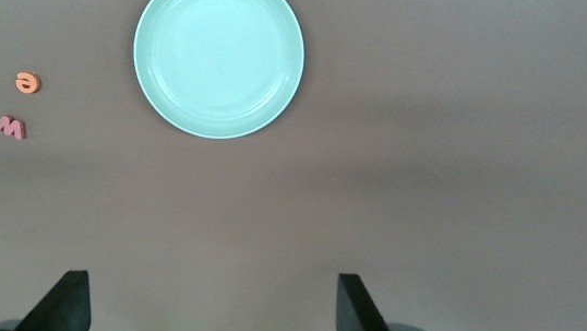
- up/down in my cam frame to face the blue plate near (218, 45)
- Up
- Along the approach vector, what's the offset from the TCP to the blue plate?
- 14.2 inches
